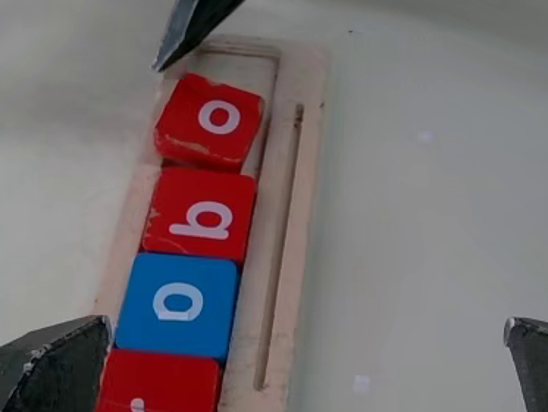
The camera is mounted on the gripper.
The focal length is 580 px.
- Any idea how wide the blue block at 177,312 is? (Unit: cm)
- About 3.2 centimeters.
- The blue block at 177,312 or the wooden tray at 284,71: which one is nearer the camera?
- The blue block.
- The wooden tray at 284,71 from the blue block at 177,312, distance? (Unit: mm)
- About 107 millimeters.
